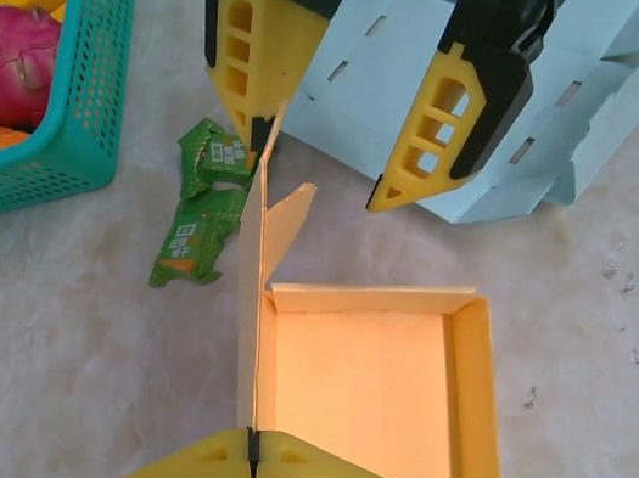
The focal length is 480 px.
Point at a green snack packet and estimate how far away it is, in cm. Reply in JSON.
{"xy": [206, 218], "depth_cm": 34.4}
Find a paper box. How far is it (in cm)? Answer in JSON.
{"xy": [371, 374], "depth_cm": 27.1}
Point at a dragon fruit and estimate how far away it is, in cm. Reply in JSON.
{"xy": [0, 76], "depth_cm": 39.3}
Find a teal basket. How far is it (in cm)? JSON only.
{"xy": [68, 157], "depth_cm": 35.7}
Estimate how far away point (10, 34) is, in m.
0.39
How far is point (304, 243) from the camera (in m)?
0.33
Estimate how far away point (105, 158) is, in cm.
39.8
